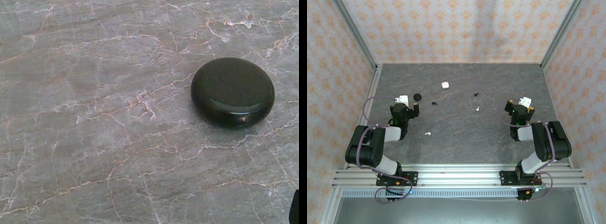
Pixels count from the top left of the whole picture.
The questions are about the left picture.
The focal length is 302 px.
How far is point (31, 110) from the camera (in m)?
0.20
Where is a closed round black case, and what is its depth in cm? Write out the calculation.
Pixel: (233, 90)
Edge pixels: (190, 92), (274, 92)
Apparent span = 274 - 190 = 84 px
Real span ≈ 4.9 cm
Distance from the camera = focal length * real span / apparent span = 302 * 4.9 / 84 = 17.6 cm
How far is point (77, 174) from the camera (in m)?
0.17
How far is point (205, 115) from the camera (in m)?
0.18
